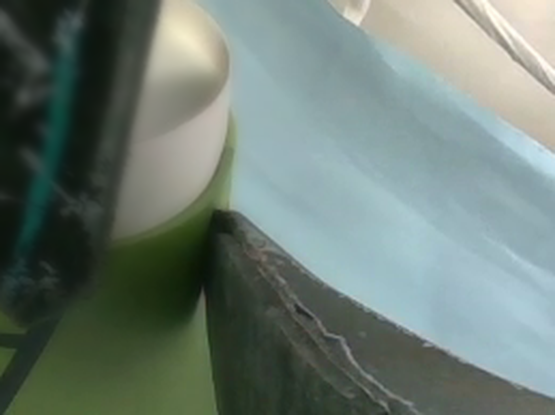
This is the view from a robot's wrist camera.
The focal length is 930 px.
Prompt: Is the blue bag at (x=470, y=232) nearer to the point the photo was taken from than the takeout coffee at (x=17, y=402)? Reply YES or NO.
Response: NO

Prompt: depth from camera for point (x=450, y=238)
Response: 30.5 centimetres

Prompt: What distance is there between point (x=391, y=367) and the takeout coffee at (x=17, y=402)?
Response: 6.5 centimetres

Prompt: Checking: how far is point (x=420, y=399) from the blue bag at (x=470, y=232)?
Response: 21.7 centimetres

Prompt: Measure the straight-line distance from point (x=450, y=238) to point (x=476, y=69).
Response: 14.2 centimetres

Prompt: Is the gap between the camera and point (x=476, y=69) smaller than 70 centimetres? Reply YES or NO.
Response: YES

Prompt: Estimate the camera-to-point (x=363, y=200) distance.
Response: 32.2 centimetres

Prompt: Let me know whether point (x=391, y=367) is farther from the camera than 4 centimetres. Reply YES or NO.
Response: YES

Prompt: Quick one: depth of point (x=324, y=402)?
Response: 8.8 centimetres

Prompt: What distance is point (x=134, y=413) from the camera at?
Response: 14.7 centimetres

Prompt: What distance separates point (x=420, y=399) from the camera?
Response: 8.2 centimetres

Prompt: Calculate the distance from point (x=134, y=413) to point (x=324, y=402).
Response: 6.5 centimetres

